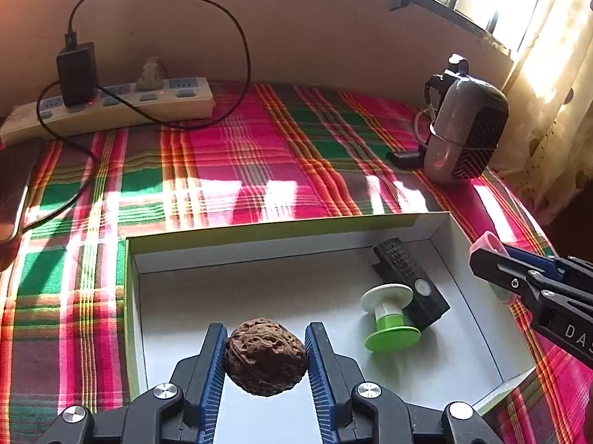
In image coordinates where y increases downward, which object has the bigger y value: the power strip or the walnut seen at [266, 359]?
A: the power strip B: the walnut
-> B: the walnut
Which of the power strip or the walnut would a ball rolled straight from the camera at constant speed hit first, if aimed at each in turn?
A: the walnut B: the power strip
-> A: the walnut
